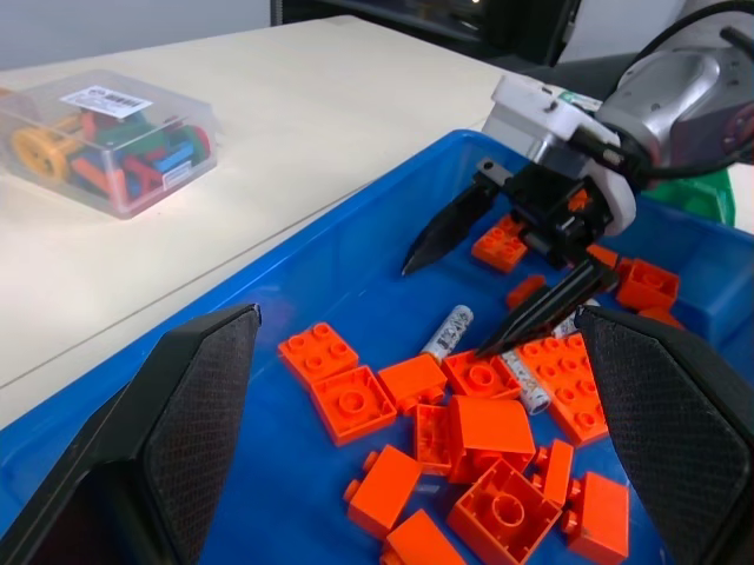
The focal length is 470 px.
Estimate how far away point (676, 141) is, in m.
0.238
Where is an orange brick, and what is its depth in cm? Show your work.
Pixel: (378, 499)
Edge pixels: (360, 525), (402, 453)
Apparent span = sqrt((402 - 360)^2 + (525 - 453)^2) = 83 px
Actual span ≈ 3.2 cm
Distance = focal length * actual span / apparent span = 470 * 3.2 / 83 = 18.1 cm
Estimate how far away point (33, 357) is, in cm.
23.5
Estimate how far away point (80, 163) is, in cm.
31.4
